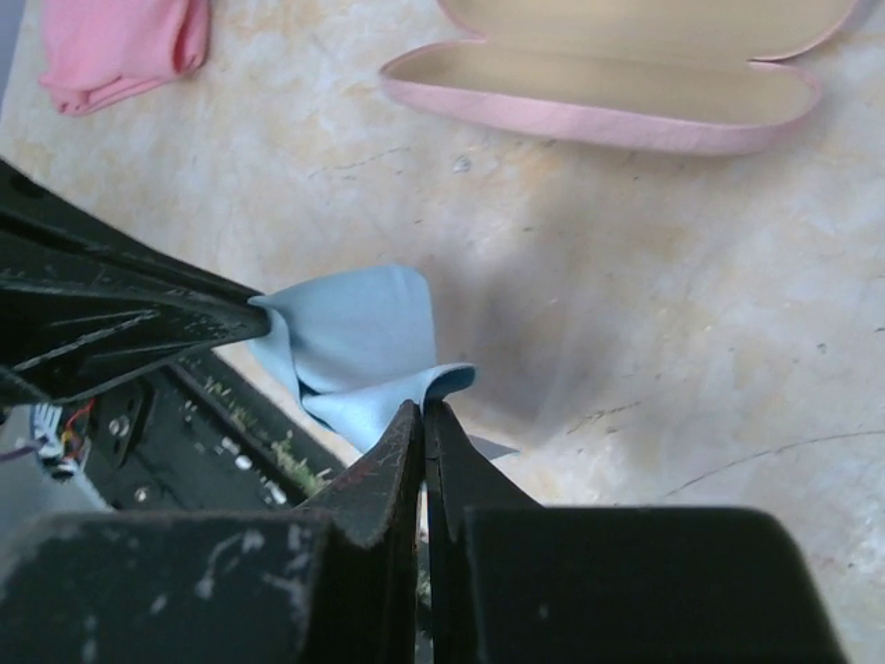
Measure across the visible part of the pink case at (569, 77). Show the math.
Real size ~ 15.7 cm
Edges: (382, 77), (813, 77)
Size in the image = 813 - 382 = 431 px
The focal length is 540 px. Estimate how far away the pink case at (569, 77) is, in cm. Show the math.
Depth = focal length * real size / size in the image = 540 * 15.7 / 431 = 19.7 cm
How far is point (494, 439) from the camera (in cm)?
24.4
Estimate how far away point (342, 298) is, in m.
0.192
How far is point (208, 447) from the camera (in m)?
0.346
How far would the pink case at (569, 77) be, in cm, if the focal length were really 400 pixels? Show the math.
Depth = focal length * real size / size in the image = 400 * 15.7 / 431 = 14.6 cm
